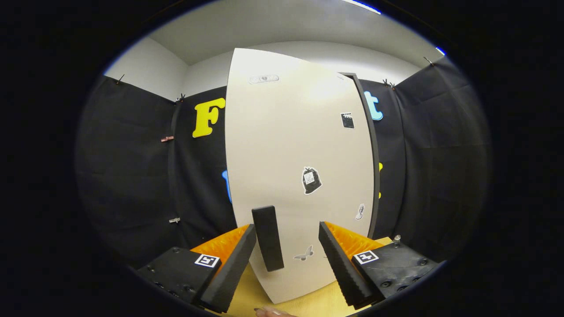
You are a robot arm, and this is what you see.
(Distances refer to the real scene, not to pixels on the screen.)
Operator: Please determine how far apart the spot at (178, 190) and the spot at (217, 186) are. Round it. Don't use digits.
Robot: thirty-two centimetres
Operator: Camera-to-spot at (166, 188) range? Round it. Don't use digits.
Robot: seventy-five centimetres
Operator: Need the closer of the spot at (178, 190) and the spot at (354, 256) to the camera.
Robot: the spot at (354, 256)
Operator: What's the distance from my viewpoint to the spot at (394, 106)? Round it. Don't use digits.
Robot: eighty-four centimetres
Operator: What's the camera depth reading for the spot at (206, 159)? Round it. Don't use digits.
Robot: eighty-five centimetres
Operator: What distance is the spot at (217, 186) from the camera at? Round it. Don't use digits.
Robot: eighty-five centimetres
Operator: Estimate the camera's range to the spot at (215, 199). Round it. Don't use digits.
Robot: eighty-four centimetres
